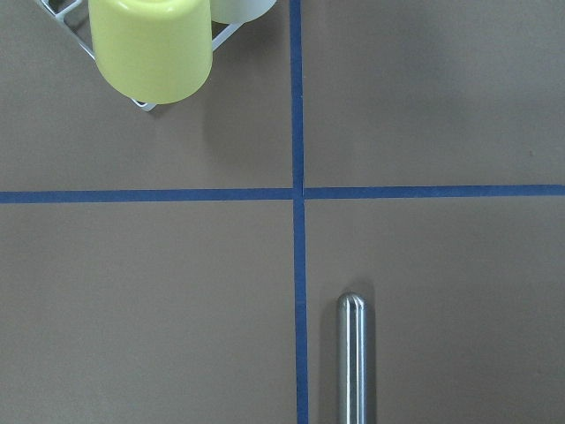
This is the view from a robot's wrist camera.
Q: Tell me the distance from the viewpoint to the spot at <533, 334>. Use mm.
A: around 358 mm
Q: how far between the spot at <441, 346> and the spot at <533, 334>
Use mm.
A: around 82 mm
Q: How far are the spot at <229, 346> and the spot at <77, 196> from each other? Use mm.
A: around 182 mm
Q: What's the length of the vector from the spot at <39, 343> to the spot at <6, 195>? Use mm.
A: around 128 mm
Q: the depth at the spot at <77, 196>? Use mm.
A: around 349 mm
Q: Distance of the spot at <229, 346> from the lens? Use mm.
A: around 350 mm
Q: Compute the depth of the spot at <6, 195> in camera coordinates. Use mm.
A: around 347 mm
Q: depth of the spot at <39, 343>
Use mm.
A: around 345 mm
